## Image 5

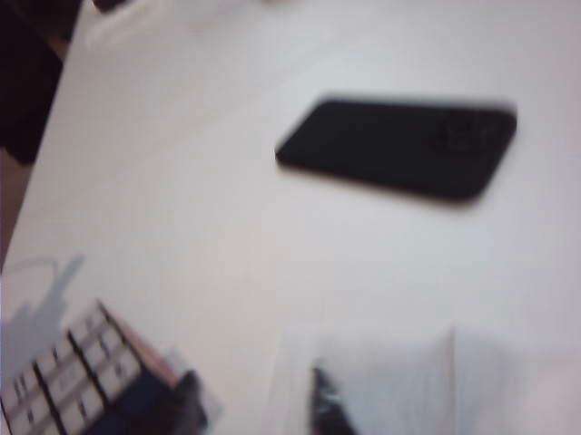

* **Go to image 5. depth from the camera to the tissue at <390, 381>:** 18.5cm
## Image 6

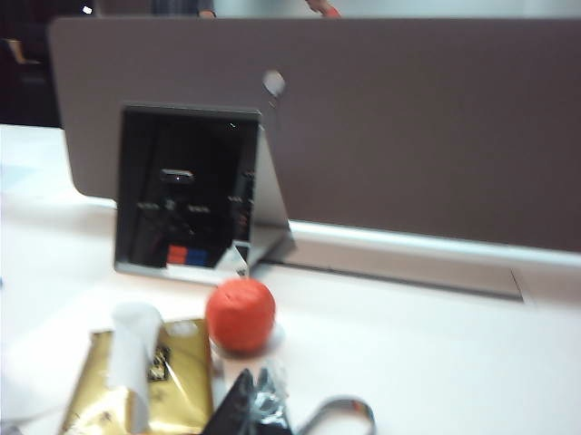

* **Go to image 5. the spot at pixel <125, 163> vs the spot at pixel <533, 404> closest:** the spot at pixel <533, 404>
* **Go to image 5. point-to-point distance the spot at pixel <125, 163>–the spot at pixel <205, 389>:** 29.4cm
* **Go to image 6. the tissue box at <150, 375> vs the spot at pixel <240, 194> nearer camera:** the tissue box at <150, 375>
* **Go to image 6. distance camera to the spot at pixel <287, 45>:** 60.8cm
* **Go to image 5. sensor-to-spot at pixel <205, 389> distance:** 21.9cm
